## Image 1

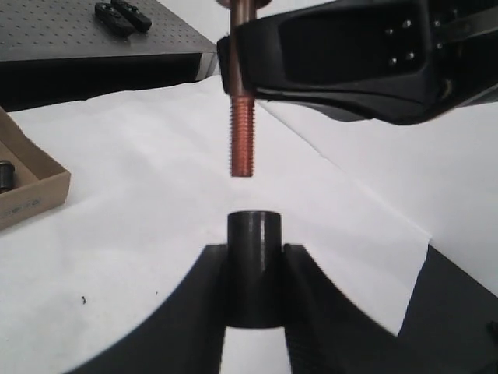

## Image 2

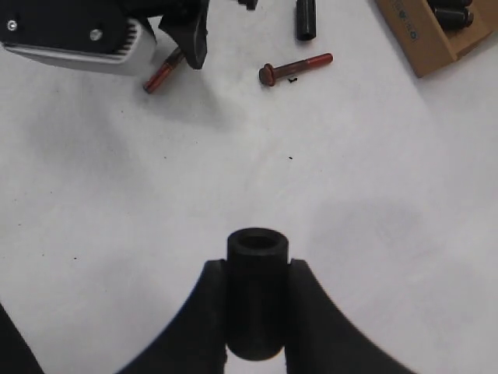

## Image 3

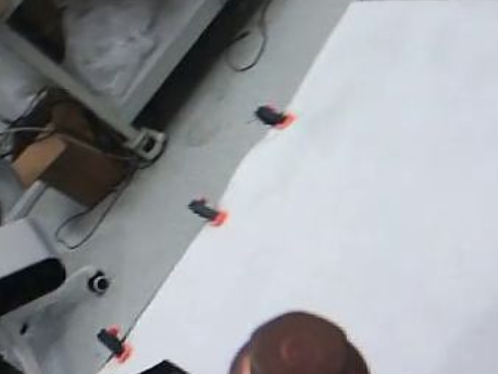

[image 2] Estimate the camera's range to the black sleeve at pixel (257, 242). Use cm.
11.9
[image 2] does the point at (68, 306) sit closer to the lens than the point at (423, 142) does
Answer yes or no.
yes
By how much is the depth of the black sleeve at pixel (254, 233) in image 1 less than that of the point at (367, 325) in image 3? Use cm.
44.5
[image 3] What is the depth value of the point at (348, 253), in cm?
61.3
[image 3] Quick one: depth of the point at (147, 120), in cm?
297.2
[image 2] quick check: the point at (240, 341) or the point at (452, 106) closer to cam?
point at (240, 341)
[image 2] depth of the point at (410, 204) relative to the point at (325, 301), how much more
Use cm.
29.8
